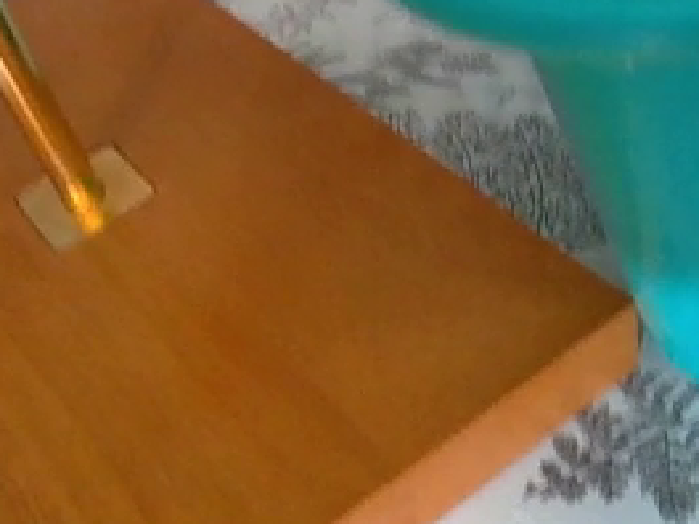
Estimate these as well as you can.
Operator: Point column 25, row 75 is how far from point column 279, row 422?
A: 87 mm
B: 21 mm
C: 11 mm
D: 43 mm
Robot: A: 87 mm
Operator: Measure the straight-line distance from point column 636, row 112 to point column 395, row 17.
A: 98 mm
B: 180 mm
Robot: B: 180 mm
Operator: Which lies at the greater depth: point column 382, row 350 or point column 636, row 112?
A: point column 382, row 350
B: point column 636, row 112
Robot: A: point column 382, row 350
